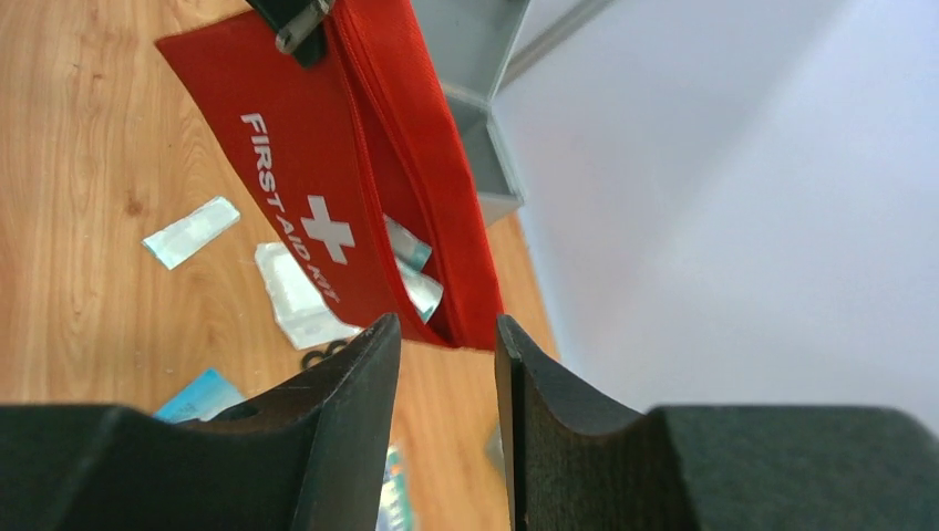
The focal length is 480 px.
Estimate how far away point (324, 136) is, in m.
0.212
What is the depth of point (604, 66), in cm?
80.9
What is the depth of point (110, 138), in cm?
40.9
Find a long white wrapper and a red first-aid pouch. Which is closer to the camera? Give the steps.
Long white wrapper: pixel (174, 243), depth ≈ 41.1 cm
Red first-aid pouch: pixel (337, 135), depth ≈ 20.9 cm
Depths: 20.9 < 41.1
Closer to the camera: red first-aid pouch
